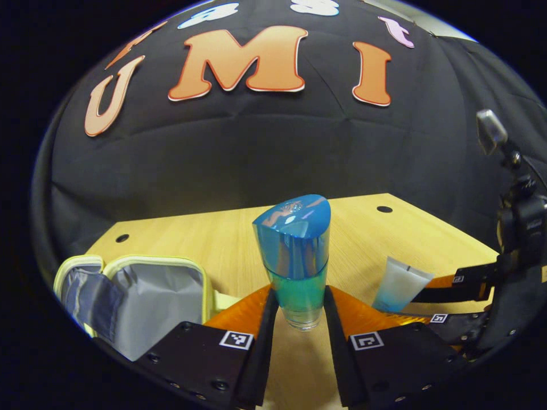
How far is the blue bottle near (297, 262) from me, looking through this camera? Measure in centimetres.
Maybe 8 cm.
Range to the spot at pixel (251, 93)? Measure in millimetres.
The camera is 408 mm from the spot at pixel (251, 93).
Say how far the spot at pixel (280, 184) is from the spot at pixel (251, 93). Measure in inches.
Roughly 13 in.
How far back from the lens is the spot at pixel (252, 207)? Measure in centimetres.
The depth is 60 cm.
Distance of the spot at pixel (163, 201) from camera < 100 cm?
Yep
